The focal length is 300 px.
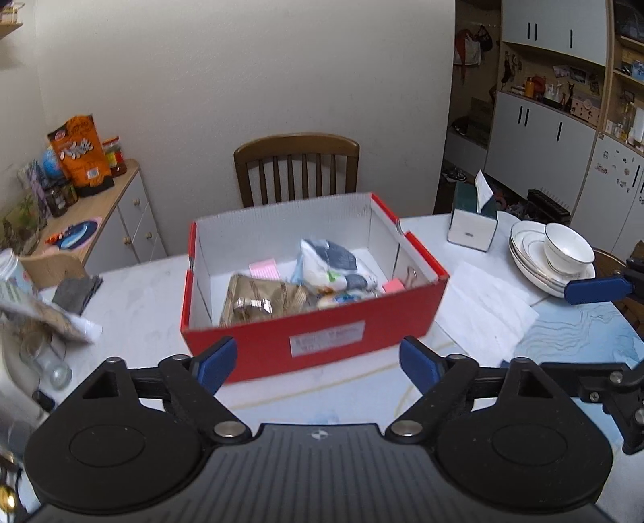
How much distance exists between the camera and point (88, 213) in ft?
2.10

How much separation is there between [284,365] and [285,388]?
0.099 ft

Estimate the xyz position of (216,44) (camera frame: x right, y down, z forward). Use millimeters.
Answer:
(-331, -732, 744)

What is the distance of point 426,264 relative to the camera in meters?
0.34

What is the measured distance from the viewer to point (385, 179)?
1.27 metres

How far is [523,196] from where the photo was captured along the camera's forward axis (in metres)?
1.98

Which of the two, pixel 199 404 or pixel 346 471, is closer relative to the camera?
pixel 346 471

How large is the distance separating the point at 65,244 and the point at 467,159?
9.911 ft

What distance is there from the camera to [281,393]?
1.046 feet

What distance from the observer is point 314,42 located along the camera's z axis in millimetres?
827

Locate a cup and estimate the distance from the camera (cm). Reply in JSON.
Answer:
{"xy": [552, 258], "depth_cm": 40.7}

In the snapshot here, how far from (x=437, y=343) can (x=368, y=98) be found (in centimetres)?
99.1

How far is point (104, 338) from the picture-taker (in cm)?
36.5

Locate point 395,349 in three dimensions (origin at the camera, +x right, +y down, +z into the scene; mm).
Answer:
(97, 103, 361)

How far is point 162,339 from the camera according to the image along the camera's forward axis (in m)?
0.37

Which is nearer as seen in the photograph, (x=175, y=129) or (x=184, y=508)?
(x=184, y=508)

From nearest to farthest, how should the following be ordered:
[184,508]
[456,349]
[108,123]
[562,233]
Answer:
[184,508] < [456,349] < [562,233] < [108,123]

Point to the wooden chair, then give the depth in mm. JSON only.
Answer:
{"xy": [297, 145], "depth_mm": 1026}

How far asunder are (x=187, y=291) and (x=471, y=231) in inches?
18.85
